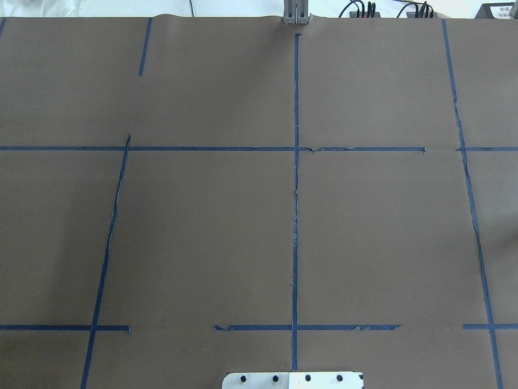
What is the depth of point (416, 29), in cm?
102.8
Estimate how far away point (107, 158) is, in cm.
89.1
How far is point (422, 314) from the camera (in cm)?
76.6
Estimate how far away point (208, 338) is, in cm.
75.0
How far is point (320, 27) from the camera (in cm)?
102.7
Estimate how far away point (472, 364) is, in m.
0.735
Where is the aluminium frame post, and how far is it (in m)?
(295, 12), 0.989 m
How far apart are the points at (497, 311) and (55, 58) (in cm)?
122.6
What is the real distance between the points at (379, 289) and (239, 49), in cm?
70.7
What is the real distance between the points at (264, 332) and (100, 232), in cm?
42.2
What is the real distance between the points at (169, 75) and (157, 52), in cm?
7.6
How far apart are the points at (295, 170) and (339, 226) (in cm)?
16.8
